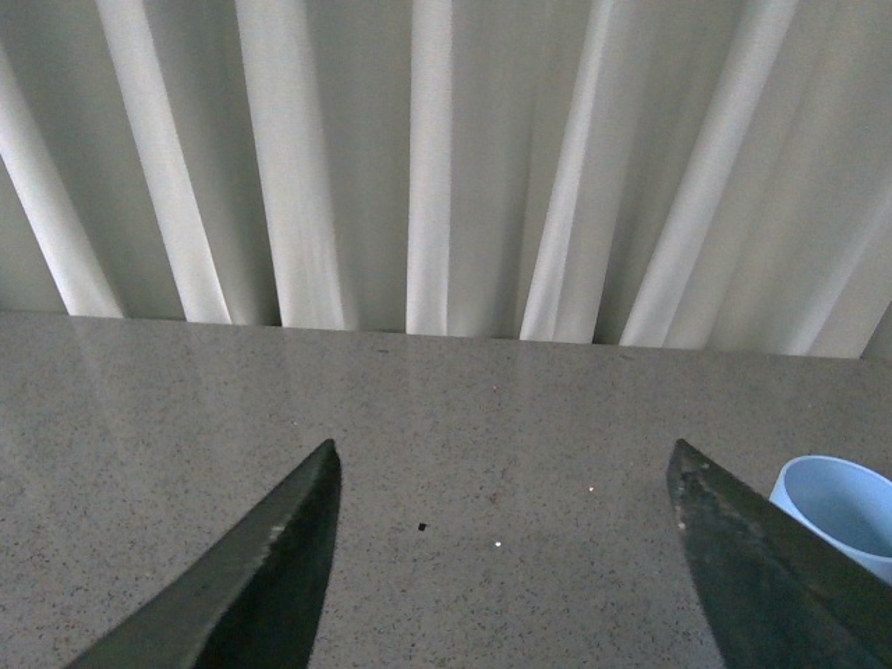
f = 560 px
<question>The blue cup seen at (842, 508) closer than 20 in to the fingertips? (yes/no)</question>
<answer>Yes</answer>
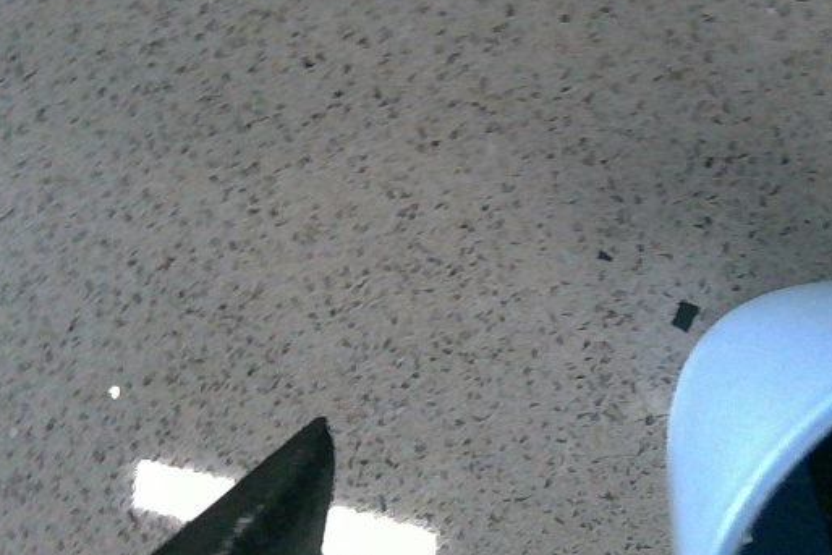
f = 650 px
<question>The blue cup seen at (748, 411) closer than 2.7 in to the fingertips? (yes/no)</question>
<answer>Yes</answer>
